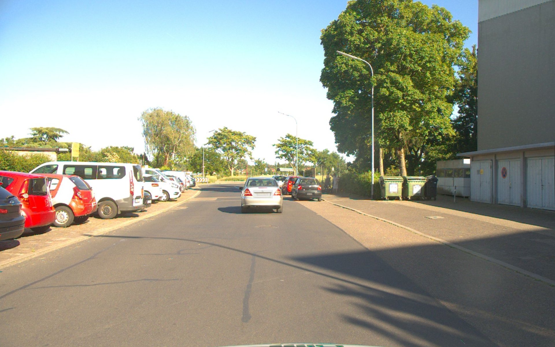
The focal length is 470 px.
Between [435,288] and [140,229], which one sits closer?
[435,288]

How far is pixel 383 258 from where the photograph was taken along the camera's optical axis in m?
8.77

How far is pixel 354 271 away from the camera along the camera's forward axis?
24.8 feet

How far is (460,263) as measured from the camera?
8298mm

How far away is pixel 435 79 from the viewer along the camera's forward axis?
99.4ft

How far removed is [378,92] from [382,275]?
24269 mm

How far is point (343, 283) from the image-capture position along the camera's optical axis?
6694 mm

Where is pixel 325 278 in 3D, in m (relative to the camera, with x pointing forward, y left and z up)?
(6.95, -0.64, -1.53)

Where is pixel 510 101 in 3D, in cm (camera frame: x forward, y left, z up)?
(3754, -1837, 528)

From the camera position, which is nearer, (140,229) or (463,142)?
(140,229)

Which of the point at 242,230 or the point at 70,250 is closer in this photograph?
the point at 70,250

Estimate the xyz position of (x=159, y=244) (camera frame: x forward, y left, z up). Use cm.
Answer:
(1057, 277, -159)

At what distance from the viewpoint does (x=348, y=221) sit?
16105mm

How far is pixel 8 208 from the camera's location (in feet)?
30.2

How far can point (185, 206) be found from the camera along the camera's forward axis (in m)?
25.4

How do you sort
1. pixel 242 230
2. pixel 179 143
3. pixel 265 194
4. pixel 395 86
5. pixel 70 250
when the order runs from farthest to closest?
pixel 179 143 → pixel 395 86 → pixel 265 194 → pixel 242 230 → pixel 70 250

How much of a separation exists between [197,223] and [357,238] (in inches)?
233

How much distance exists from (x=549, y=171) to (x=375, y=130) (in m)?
13.2

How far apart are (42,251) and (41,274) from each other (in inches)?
101

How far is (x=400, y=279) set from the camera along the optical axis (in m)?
6.95

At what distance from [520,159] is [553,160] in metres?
2.78

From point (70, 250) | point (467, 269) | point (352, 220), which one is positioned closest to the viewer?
point (467, 269)

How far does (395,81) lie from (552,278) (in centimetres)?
2270
